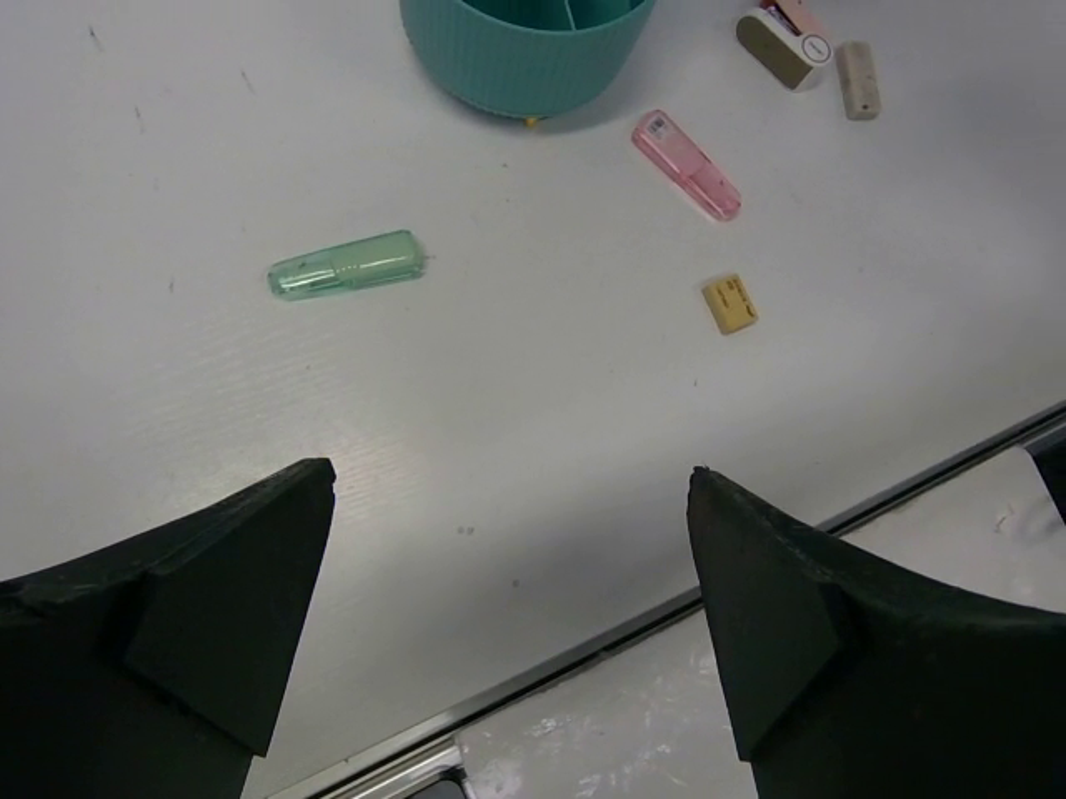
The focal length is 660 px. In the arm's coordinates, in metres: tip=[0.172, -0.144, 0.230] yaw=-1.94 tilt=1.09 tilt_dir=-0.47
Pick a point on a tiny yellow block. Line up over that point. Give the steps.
Tiny yellow block: pixel (727, 298)
Where the gripper would land: (449, 513)
Gap right in the image ≈ 0.164 m
Gap up in the image ≈ 0.132 m
Image right, in the arm's axes = (cos(yaw), sin(yaw)) = (cos(-1.94), sin(-1.94)) = (-0.361, -0.933)
Image up, in the arm's axes = (-sin(yaw), cos(yaw)) = (0.933, -0.361)
Move = gap right × image right + gap up × image up = 0.164 × (-0.361, -0.933) + 0.132 × (0.933, -0.361) = (0.064, -0.201) m
Goal = tip + move = (0.172, -0.144) + (0.064, -0.201) = (0.236, -0.345) m
Distance to move = √(0.064² + (-0.201)²) = 0.211 m
Lined up already (within 0.02 m)? 0.211 ≥ 0.02, so no
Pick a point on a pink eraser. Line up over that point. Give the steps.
Pink eraser: pixel (660, 140)
Where the gripper would land: (449, 513)
Gap right in the image ≈ 0.123 m
Gap up in the image ≈ 0.234 m
Image right, in the arm's axes = (cos(yaw), sin(yaw)) = (cos(-1.94), sin(-1.94)) = (-0.361, -0.933)
Image up, in the arm's axes = (-sin(yaw), cos(yaw)) = (0.933, -0.361)
Move = gap right × image right + gap up × image up = 0.123 × (-0.361, -0.933) + 0.234 × (0.933, -0.361) = (0.174, -0.199) m
Goal = tip + move = (0.172, -0.144) + (0.174, -0.199) = (0.346, -0.343) m
Distance to move = √(0.174² + (-0.199)²) = 0.264 m
Lined up already (within 0.02 m)? 0.264 ≥ 0.02, so no
